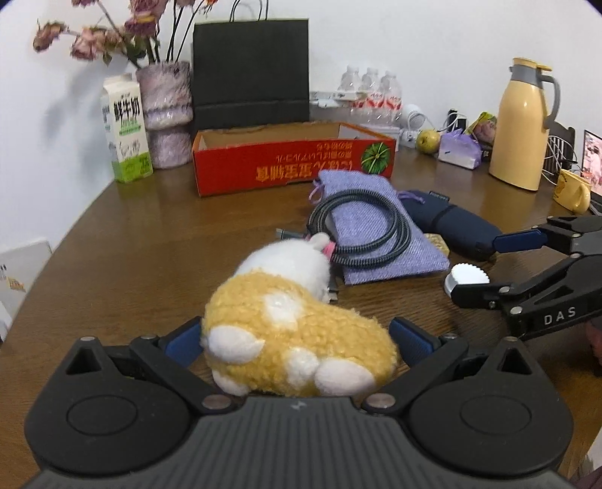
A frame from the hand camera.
**Less than 1 inch between the lens and the point at (154, 414)? Yes or no?**
no

**Estimate the camera's range to the point at (261, 190). Report lengths in inches. A rough figure will do.**
16

**How far apart, point to point, are the point at (199, 172) and the point at (261, 190)? Report lengths in inches. A rough figure will do.**
4

**Estimate, in the real 3D scene, the distance from the point at (207, 189) to the point at (428, 59). Report lengths in inches. A rough figure will do.**
32

